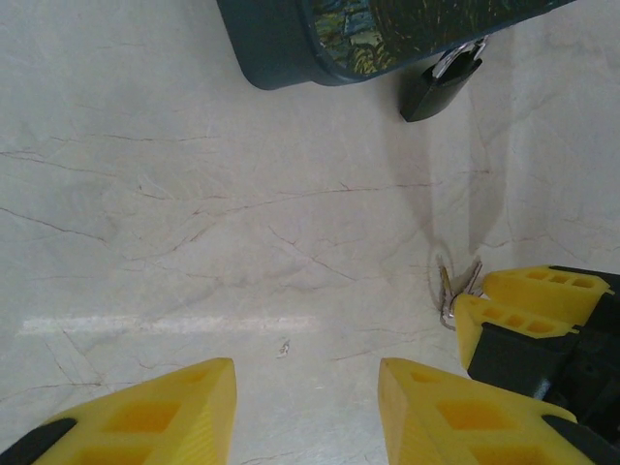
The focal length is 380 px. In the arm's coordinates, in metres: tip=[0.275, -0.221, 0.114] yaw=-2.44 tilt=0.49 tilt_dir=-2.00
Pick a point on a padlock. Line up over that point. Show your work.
Padlock: at (431, 92)
Spot straight below the gripper: (216, 263)
Error right in the picture ≈ 0.093 m
Error up in the picture ≈ 0.076 m
Picture right, in the arm's axes = (cos(yaw), sin(yaw)) = (cos(-2.44), sin(-2.44)) = (-0.764, -0.645)
Picture up, in the arm's axes = (-sin(yaw), cos(yaw)) = (0.645, -0.764)
Move = error right * picture right + error up * picture up = 0.093 * (-0.764, -0.645) + 0.076 * (0.645, -0.764) = (-0.022, -0.118) m
New position = tip + move = (0.275, -0.221) + (-0.022, -0.118) = (0.253, -0.339) m
Length of the move = sqrt((-0.022)^2 + (-0.118)^2) = 0.120 m
Lined up before moving (within 0.02 m)? 0.120 >= 0.02, so no
